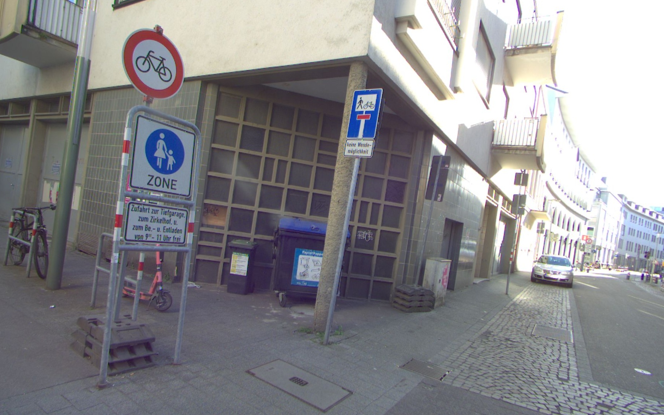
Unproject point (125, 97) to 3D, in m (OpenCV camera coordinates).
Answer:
(-4.47, -2.28, 8.26)

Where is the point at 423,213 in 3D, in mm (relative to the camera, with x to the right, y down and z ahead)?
(1891, 112, 7927)

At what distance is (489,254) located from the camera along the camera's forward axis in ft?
51.9

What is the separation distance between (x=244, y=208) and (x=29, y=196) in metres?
8.05

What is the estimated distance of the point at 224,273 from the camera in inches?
281

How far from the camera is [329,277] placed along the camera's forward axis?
5141 mm

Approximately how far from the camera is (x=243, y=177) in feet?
23.7

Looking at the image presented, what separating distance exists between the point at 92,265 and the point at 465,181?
9.20 meters

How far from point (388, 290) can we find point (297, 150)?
3301 millimetres

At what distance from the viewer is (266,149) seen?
7.26 m

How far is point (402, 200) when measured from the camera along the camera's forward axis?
792 centimetres

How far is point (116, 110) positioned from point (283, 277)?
554 cm

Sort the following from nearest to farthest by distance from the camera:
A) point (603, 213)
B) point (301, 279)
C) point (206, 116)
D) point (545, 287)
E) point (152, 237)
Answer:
point (152, 237) → point (301, 279) → point (206, 116) → point (545, 287) → point (603, 213)

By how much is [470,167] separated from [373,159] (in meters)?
7.03

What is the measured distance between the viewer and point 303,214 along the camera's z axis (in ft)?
24.6

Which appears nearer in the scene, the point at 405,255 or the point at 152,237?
the point at 152,237

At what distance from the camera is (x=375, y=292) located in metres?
7.80

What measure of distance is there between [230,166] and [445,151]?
4.77 m

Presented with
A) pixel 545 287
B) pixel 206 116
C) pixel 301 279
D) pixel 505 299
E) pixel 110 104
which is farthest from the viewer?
pixel 545 287

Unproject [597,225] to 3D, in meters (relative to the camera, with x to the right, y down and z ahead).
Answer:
(50.73, 3.32, 73.53)

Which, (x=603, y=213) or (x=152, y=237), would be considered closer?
(x=152, y=237)

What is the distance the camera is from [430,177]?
799cm

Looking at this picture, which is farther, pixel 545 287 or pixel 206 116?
pixel 545 287
